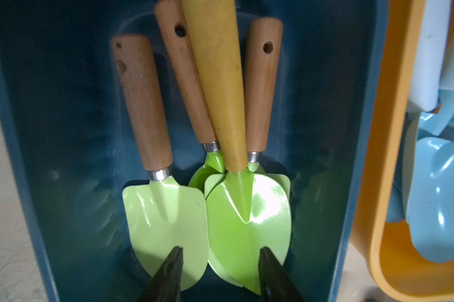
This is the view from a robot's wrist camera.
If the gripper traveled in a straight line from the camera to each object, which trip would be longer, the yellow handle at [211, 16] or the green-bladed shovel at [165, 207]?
The green-bladed shovel.
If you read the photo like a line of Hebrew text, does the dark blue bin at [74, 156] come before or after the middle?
After.
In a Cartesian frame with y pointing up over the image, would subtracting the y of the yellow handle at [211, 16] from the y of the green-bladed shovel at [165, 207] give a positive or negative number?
Negative.
